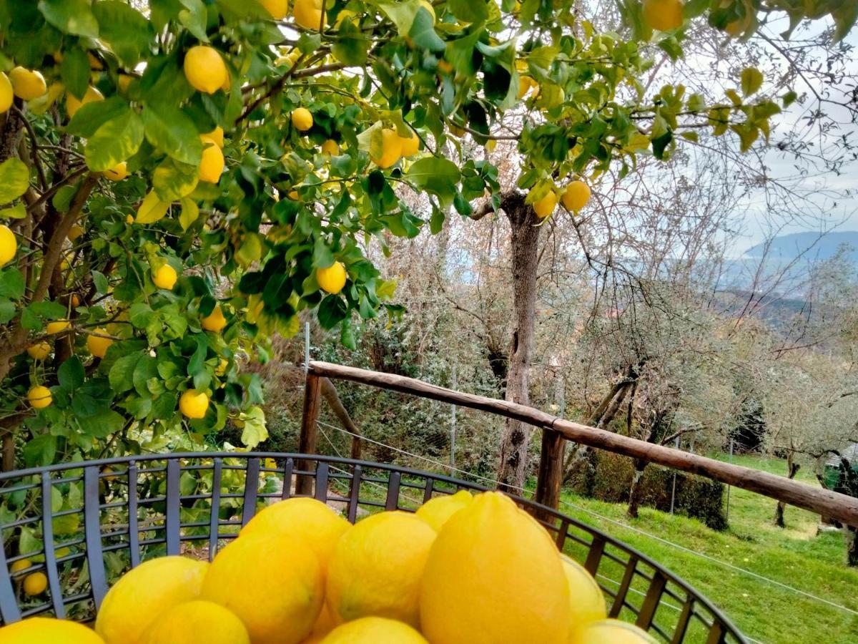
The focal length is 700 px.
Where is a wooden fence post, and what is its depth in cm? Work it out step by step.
Pixel: (308, 432)
Endpoints: (303, 494), (313, 373)
Size in pixels = √((313 − 303)² + (494 − 373)²) = 121 px
Real size ≈ 83.3 cm
Distance from the camera = focal length × real size / size in pixels = 700 × 83.3 / 121 = 481.9 cm
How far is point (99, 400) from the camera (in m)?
2.54
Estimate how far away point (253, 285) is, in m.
2.06
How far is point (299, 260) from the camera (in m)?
2.01
